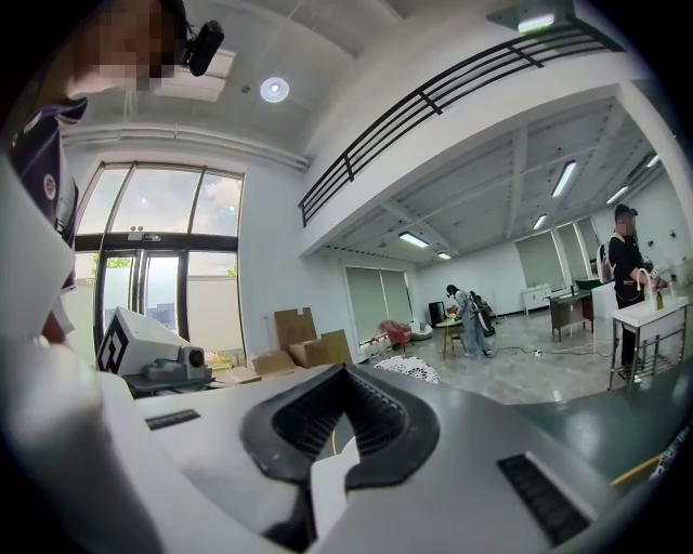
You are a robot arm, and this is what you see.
Going by depth from the camera, is the spot at x=316, y=292 the nearer one relative to the spot at x=225, y=299? Write 1 for yes and 0 for no.
Answer: 0
Could you estimate how far the spot at x=286, y=269 is from the camera? A rough figure will do. Reply in plain English.
Answer: Measured from the camera, the spot at x=286, y=269 is 10 ft away.
Say whether the spot at x=357, y=189 sits closer to the lens than the spot at x=315, y=159 does. Write 1 for yes and 0 for no.
Answer: 1
Which sits in front relative to the camera, the spot at x=362, y=221 or the spot at x=341, y=259? Reply in plain English.
Answer: The nearer to the camera, of the spot at x=362, y=221 and the spot at x=341, y=259, is the spot at x=362, y=221.
How much is the distance from the spot at x=357, y=189 to the spot at x=362, y=221? A rough figure will do. Reply in plain English.
Answer: Going straight from the spot at x=357, y=189 to the spot at x=362, y=221 covers 3 ft.
Quick check: how far is the spot at x=286, y=269 from the spot at x=341, y=259? A rough figure will do. Reply in plain English.
Answer: The distance of the spot at x=286, y=269 from the spot at x=341, y=259 is about 5 ft.
